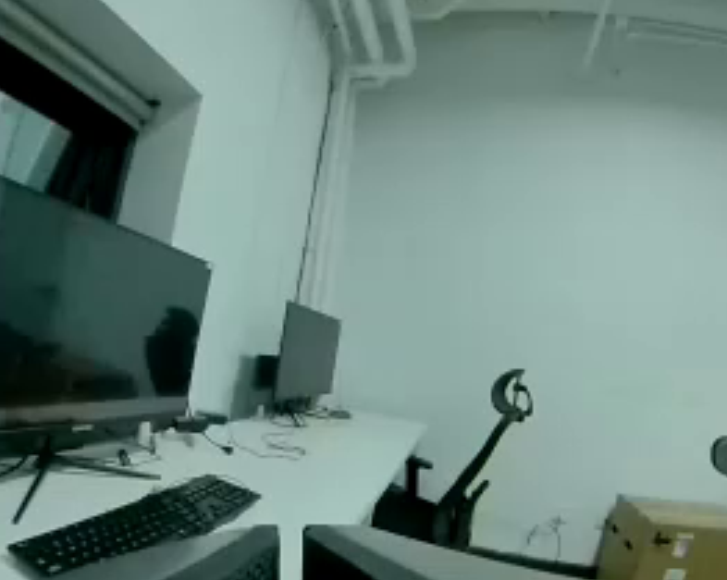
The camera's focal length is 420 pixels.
In the real scene, the surface at (395, 251) and the keyboard at (131, 523) are separated by 2.0 m, point to point.
In camera coordinates, the keyboard at (131, 523) has a depth of 0.5 m.
The photo places the surface at (650, 206) at a depth of 2.2 m.
